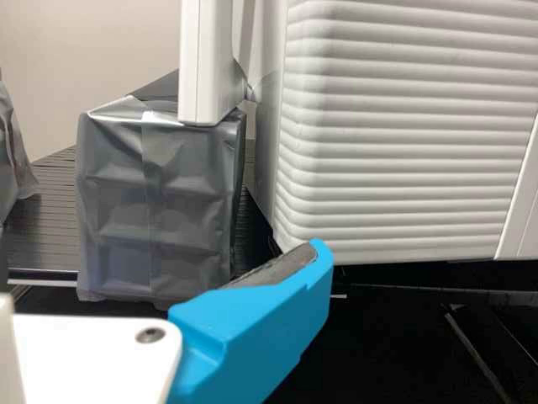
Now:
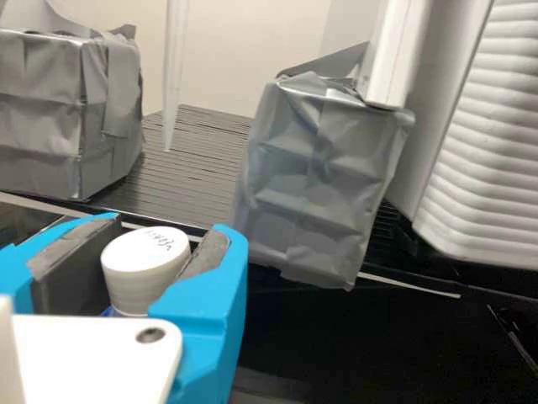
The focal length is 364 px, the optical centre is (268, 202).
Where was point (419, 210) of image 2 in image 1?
[274, 219]
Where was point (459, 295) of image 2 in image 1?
[346, 295]
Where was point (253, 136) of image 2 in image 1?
[80, 171]
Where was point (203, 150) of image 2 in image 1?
hidden
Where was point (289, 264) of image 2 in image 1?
[156, 296]
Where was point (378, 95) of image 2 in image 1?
[187, 114]
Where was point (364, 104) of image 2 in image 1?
[182, 124]
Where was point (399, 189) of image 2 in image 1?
[265, 199]
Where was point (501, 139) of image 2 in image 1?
[310, 142]
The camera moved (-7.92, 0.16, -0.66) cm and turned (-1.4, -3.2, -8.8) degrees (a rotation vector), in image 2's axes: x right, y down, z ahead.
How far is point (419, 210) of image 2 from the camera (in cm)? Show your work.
In image 1: (274, 219)
Lens distortion: small
Corrected for the turn = (274, 219) rotated by (1.4, 3.2, 8.8) degrees = (292, 212)
Shift in x = 292 - 419 = -127 px
Pixels from centre = 292 - 268 = 24 px
Depth = (focal length * move right - pixels from centre * move ahead) / shift = (364 * (-7.92) - 24 * (-0.66)) / (-127) = (-2882.88 - (-15.84)) / (-127) = -2867.04 / (-127) = 22.6 cm
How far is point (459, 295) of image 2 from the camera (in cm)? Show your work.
In image 1: (346, 295)
Lens distortion: small
Corrected for the turn = (346, 295) rotated by (1.4, 3.2, 8.8) degrees = (352, 299)
Shift in x = 352 - 459 = -107 px
Pixels from centre = 352 - 268 = 84 px
Depth = (focal length * move right - pixels from centre * move ahead) / shift = (364 * (-7.92) - 84 * (-0.66)) / (-107) = (-2882.88 - (-55.44)) / (-107) = -2827.44 / (-107) = 26.4 cm
